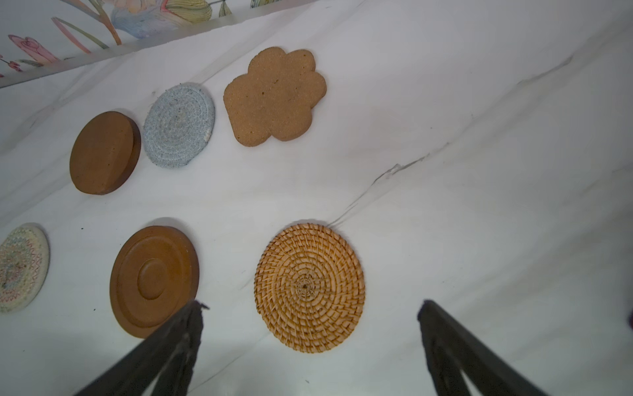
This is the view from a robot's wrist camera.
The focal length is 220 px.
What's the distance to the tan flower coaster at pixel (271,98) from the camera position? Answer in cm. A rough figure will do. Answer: approximately 26 centimetres
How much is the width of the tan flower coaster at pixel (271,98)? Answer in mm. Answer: approximately 121 millimetres
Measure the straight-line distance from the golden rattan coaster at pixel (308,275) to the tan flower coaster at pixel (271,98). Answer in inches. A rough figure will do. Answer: approximately 7 inches
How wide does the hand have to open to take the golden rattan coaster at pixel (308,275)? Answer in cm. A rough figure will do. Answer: approximately 11 centimetres
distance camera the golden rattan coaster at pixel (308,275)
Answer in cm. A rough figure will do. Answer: approximately 21 centimetres
